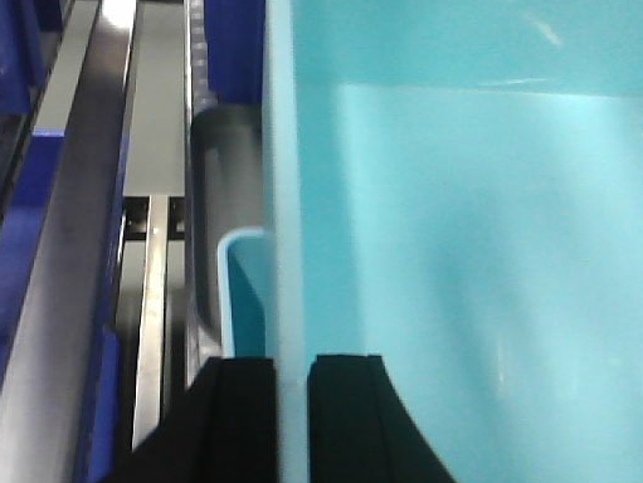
The vector from the surface at (492, 307) to the surface at (468, 405) has a length of 3.4cm.
The camera sees the surface at (468, 170) at a depth of 22.6cm.
In camera coordinates, the surface at (232, 423) has a depth of 9.3cm.
The distance from the surface at (468, 170) to the surface at (232, 423) is 15.8cm.
The camera sees the surface at (468, 405) at a depth of 21.4cm.
